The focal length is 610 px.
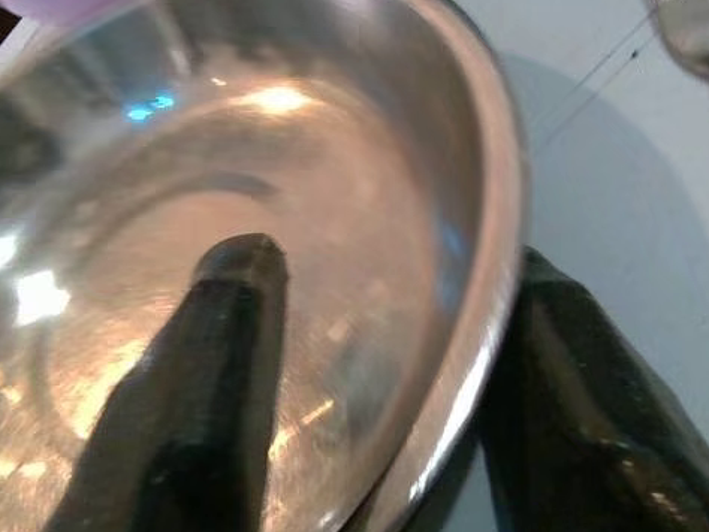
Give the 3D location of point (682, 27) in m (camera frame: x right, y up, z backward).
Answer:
(0.066, 0.048, -0.119)

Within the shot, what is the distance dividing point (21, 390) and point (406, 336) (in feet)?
0.341

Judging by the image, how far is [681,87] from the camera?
11.7 cm

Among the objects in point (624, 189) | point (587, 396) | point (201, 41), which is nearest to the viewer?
point (587, 396)

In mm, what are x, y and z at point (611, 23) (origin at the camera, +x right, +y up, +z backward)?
(57, 54, -131)

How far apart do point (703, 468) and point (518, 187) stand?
42mm

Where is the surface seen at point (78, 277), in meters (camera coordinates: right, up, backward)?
(-0.077, -0.003, -0.169)

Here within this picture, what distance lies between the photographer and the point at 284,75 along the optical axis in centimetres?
16.2

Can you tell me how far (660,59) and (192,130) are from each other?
4.81 inches

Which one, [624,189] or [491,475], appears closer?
[491,475]

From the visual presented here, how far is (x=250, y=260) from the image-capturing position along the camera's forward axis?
0.088 m

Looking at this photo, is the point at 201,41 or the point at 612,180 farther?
the point at 201,41

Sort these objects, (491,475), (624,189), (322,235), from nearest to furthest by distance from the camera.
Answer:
(491,475) < (624,189) < (322,235)

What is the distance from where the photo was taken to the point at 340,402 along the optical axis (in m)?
0.111

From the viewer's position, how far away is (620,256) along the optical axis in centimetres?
10.3

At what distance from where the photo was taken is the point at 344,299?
123mm

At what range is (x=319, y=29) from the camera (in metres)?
0.145

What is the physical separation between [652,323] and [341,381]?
5.3 cm

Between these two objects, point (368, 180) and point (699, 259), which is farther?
point (368, 180)

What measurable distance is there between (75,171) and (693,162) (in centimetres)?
16.3

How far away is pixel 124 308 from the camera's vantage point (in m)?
0.156

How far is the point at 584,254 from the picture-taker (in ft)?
0.347

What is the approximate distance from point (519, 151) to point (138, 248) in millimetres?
111
